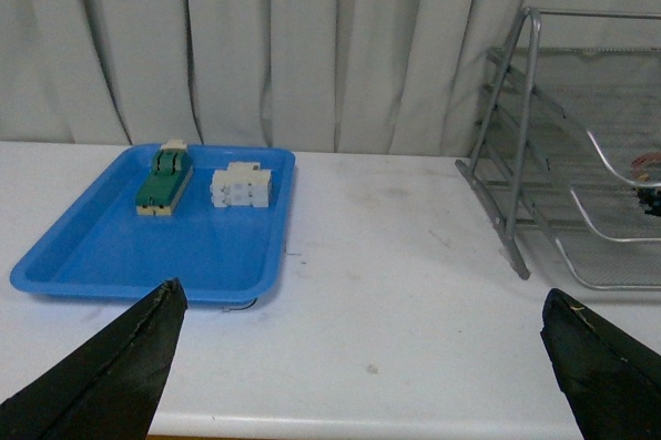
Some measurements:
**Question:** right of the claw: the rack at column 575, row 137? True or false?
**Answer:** True

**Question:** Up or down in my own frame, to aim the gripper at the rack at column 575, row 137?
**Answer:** Move the gripper down.

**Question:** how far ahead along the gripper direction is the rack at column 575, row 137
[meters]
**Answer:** Around 0.295 meters forward.

